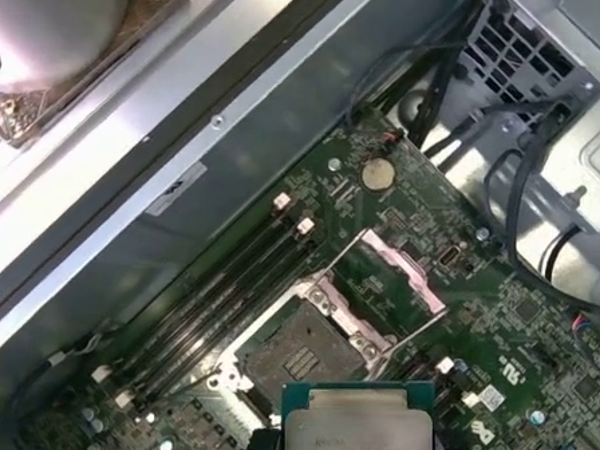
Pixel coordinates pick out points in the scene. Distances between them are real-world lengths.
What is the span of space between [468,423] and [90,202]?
0.247m

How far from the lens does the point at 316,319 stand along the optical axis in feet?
1.046

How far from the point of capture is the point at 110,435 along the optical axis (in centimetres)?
32.4

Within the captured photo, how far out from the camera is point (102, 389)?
0.328 metres

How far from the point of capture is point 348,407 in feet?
0.507

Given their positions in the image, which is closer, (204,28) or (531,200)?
(531,200)

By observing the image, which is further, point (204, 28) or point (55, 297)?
point (204, 28)

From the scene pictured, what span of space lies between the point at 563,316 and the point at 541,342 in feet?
0.067

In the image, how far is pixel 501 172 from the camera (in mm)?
338

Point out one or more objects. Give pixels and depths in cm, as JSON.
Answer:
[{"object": "cpu cover", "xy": [406, 268], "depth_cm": 32.1}]

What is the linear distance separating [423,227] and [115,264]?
0.589ft

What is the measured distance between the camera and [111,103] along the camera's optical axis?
375mm

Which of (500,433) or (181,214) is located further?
(500,433)

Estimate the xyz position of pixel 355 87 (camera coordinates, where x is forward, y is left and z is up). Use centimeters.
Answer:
(29.8, -3.1, 7.6)

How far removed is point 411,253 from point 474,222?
43 millimetres

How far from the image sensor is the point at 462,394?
0.988 ft

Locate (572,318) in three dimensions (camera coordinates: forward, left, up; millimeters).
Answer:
(309, -164, -56)

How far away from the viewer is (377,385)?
162 millimetres
